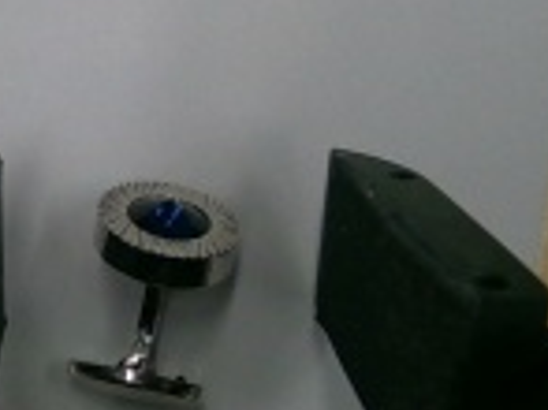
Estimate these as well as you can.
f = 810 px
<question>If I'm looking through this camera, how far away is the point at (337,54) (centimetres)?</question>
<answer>about 12.3 cm</answer>
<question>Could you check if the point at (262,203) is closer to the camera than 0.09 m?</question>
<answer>nope</answer>
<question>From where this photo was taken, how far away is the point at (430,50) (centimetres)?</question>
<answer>about 12.7 cm</answer>
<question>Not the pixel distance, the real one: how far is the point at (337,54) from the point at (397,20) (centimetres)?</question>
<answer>about 1.0 cm</answer>
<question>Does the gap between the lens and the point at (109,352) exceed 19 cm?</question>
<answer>nope</answer>
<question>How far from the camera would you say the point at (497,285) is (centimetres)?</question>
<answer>about 7.7 cm</answer>
